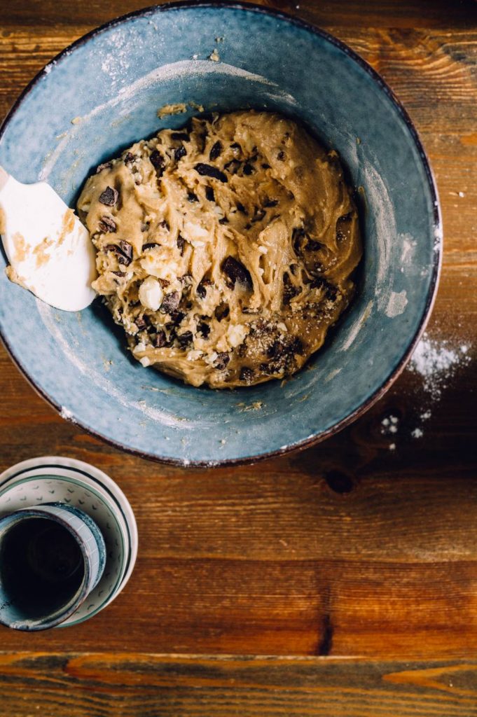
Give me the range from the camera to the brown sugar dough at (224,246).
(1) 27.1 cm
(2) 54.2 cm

(2) 54.2 cm

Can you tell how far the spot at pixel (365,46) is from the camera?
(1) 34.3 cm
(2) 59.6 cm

(2) 59.6 cm

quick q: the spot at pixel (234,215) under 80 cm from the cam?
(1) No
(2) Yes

(2) Yes

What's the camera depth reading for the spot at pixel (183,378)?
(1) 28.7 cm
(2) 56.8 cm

(2) 56.8 cm

